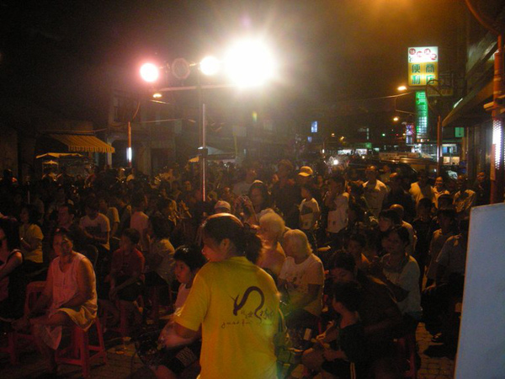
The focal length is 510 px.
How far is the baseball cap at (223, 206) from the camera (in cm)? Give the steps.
Endpoints: (214, 207), (231, 206)
True size: about 19.6 cm
Size in the image = sqrt((231 - 214)^2 + (207 - 206)^2) = 17 px
Distance from the camera = focal length * true size / size in the image = 510 * 19.6 / 17 = 588.0 cm
